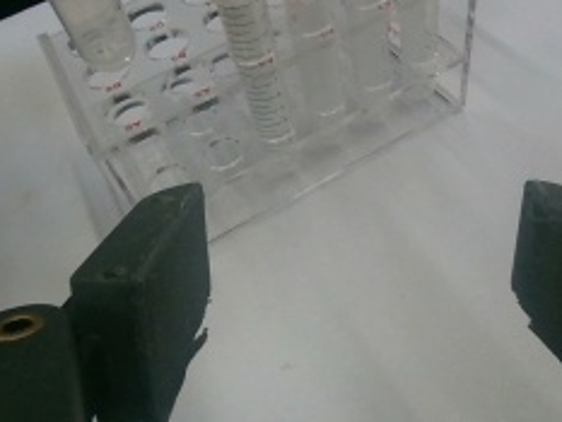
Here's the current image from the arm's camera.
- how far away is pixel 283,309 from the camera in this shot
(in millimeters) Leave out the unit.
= 200
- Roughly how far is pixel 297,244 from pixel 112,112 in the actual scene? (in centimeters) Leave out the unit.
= 8.7
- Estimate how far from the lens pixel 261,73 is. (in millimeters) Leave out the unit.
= 186
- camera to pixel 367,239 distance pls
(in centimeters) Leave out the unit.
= 21.1
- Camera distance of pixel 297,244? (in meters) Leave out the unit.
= 0.216
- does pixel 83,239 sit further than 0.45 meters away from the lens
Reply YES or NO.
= NO
